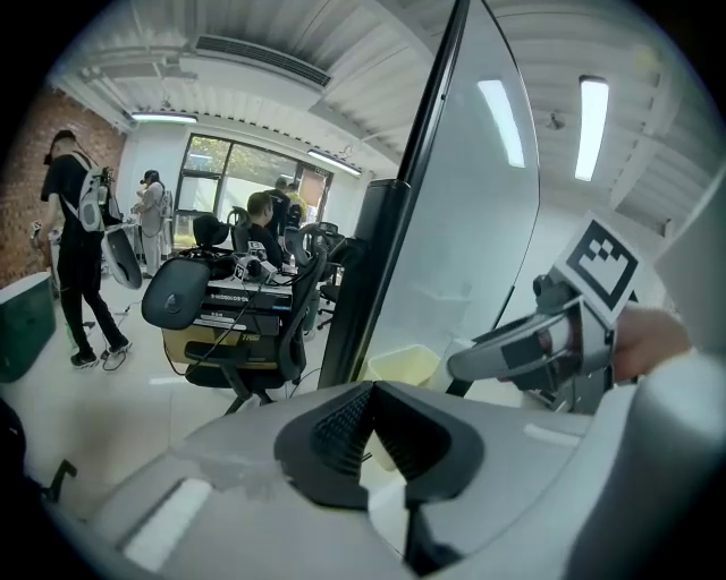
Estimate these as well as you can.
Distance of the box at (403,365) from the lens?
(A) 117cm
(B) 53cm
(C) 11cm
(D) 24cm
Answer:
D
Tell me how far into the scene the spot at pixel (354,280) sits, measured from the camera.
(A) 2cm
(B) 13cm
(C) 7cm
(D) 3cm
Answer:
B
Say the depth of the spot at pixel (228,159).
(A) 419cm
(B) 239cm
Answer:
B
